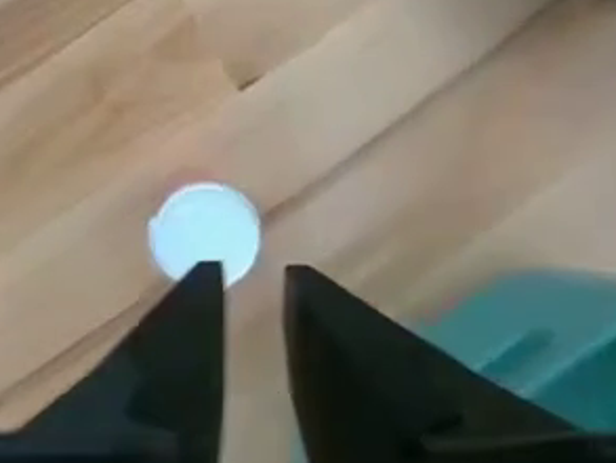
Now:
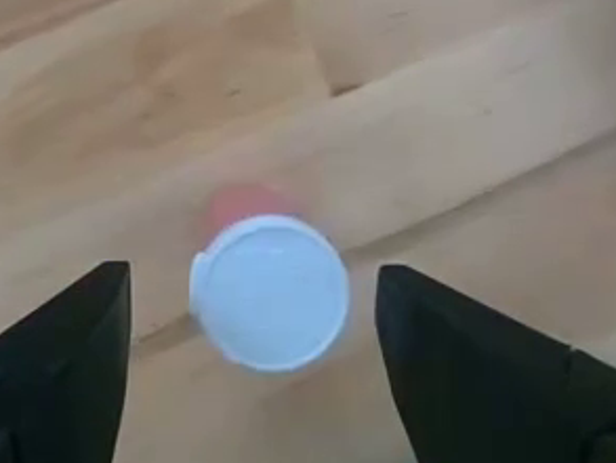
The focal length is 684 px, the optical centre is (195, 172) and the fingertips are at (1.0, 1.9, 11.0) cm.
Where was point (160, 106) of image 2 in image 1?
[113, 119]
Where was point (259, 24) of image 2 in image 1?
[174, 45]
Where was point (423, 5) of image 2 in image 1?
[294, 9]
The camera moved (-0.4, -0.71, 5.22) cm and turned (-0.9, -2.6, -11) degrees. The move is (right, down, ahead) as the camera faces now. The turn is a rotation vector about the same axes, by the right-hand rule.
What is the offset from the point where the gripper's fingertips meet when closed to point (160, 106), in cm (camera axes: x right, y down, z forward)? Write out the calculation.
Match in image 1: (113, 119)
Lens distortion: small
Without the rotation = (113, 119) rotated by (0.9, 2.6, 11) degrees = (157, 97)
Parallax in y = 97 - 106 = -9 px, too small to triangulate
Estimated depth ≈ 17.2 cm
Right of the camera = (x - centre x) * depth / focal length = (160 - 195) * 17.2 / 684 = -0.9 cm
Down from the camera = (y - centre y) * depth / focal length = (106 - 172) * 17.2 / 684 = -1.7 cm
Offset = (right, down, depth) - fingertips = (-0.9, -1.7, 17.2) - (1.0, 1.9, 11.0) = (-1.9, -3.6, 6.2) cm
Is that point where the fingertips would close? no
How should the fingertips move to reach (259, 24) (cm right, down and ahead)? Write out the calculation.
Match in image 1: (174, 45)
Lens distortion: small
Without the rotation = (174, 45) rotated by (0.9, 2.6, 11) degrees = (231, 35)
Parallax in x = 231 - 259 = -28 px
Pixels from centre = 231 - 195 = 36 px
Depth = (focal length * move right - pixels from centre * move ahead) / parallax = (684 * (-0.4) - 36 * 5.22) / (-28) = (-273.6 - 187.92) / (-28) = -461.52 / (-28) = 16.5 cm
Right of the camera = (x - centre x) * depth / focal length = (259 - 195) * 16.5 / 684 = 1.5 cm
Down from the camera = (y - centre y) * depth / focal length = (24 - 172) * 16.5 / 684 = -3.6 cm
Offset = (right, down, depth) - fingertips = (1.5, -3.6, 16.5) - (1.0, 1.9, 11.0) = (0.5, -5.5, 5.5) cm
Is that point where the fingertips would close? no
